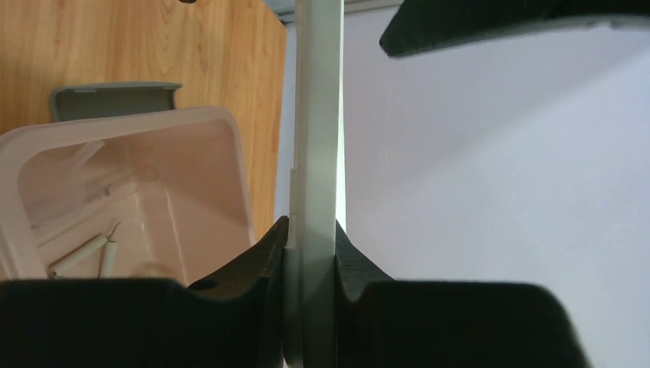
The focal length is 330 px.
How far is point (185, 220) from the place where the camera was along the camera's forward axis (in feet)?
1.31

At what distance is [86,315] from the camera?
3.1 centimetres

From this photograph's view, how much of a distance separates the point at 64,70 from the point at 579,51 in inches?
30.45

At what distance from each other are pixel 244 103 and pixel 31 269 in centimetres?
47.4

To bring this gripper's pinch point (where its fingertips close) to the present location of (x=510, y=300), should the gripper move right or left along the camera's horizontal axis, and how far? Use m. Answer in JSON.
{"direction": "right", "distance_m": 0.025}

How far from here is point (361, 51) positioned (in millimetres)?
718

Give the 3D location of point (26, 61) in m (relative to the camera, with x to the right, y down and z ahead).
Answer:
(-0.264, -0.107, 0.291)

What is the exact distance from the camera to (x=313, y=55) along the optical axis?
0.337 feet

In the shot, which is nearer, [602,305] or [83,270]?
[83,270]

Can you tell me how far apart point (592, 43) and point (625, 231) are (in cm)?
33.2

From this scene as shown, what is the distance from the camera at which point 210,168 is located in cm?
36.2

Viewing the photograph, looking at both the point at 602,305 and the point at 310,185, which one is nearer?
the point at 310,185

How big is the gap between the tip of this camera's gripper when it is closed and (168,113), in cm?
17.5

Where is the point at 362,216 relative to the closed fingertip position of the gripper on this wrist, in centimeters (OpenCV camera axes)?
(8.9, 5.2, 53.6)

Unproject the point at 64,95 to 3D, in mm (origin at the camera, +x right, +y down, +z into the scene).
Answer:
(-164, -55, 207)

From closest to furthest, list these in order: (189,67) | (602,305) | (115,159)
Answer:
(115,159) < (189,67) < (602,305)

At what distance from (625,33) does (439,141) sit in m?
0.35

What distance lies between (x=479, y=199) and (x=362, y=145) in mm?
251

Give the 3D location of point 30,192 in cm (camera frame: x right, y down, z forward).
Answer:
(-26.4, 1.0, 29.5)

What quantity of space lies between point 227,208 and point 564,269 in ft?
1.90

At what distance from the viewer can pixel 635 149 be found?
0.55m

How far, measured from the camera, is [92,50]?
0.34m

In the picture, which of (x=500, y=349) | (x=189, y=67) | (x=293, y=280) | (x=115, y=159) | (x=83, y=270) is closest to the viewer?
(x=500, y=349)

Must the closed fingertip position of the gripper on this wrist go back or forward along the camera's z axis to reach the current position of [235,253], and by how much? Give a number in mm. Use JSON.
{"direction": "forward", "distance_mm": 238}

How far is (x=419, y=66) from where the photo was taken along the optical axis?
26.53 inches

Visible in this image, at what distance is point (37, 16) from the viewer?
298 millimetres

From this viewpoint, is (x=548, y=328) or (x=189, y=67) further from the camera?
(x=189, y=67)
